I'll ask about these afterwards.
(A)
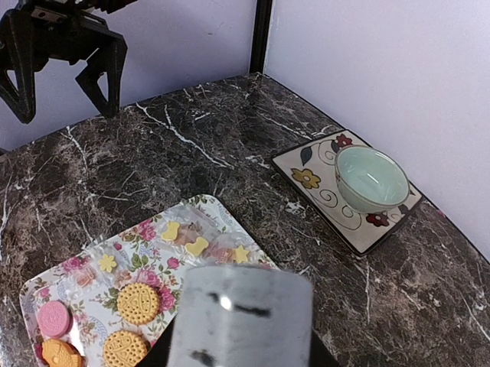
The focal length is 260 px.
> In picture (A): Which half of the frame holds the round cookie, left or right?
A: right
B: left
B
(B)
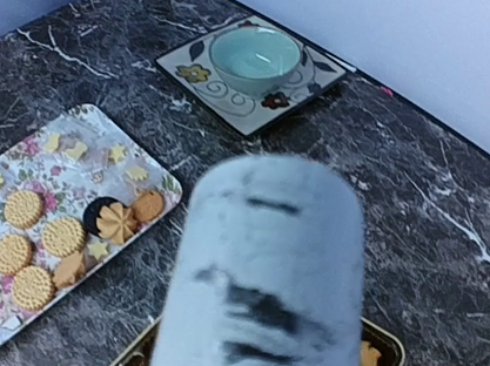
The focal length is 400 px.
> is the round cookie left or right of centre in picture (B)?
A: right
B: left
B
